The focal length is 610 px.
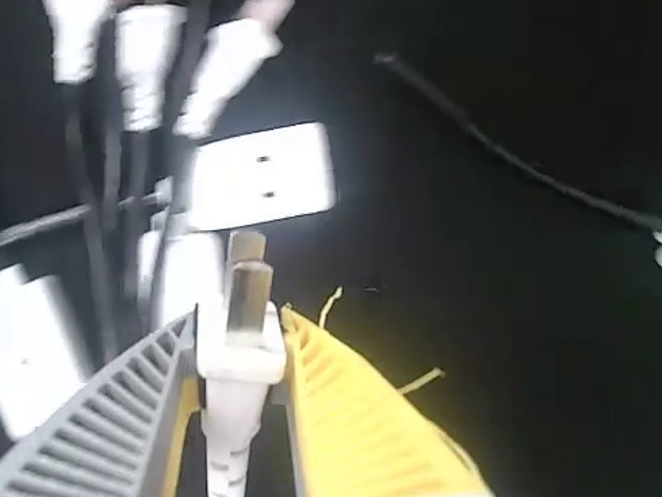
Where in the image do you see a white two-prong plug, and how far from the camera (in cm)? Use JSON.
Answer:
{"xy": [234, 358], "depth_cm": 11.4}

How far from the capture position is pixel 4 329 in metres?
0.217

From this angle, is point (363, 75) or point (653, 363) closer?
point (363, 75)

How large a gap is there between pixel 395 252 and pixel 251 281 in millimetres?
130

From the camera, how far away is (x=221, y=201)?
0.210m

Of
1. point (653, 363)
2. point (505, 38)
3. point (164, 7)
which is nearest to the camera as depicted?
point (164, 7)

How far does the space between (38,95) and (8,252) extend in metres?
0.057

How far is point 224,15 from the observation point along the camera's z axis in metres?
0.209

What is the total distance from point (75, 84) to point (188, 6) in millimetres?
47

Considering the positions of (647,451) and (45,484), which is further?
(647,451)

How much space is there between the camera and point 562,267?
24.3 cm

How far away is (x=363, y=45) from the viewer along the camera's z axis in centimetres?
21.8

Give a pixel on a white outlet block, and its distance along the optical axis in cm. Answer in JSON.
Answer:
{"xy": [260, 176], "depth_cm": 21.1}

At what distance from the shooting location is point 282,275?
230 millimetres

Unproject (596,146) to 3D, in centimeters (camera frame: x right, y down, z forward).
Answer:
(9.6, -3.7, 23.5)

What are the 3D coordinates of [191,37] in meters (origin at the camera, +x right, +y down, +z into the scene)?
(-0.047, -0.072, 0.206)

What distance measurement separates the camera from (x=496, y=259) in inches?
9.42

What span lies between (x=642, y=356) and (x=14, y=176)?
0.808ft

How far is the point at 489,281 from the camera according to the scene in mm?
241
